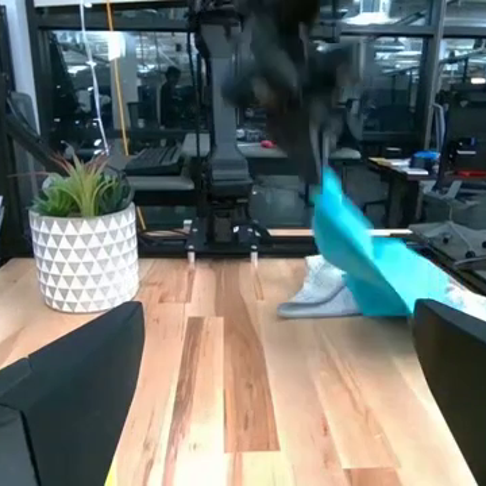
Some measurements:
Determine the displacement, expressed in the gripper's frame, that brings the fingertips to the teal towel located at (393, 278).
14.6 centimeters to the right, 13.4 centimeters down and 31.3 centimeters forward
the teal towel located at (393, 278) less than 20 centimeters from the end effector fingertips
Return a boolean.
false
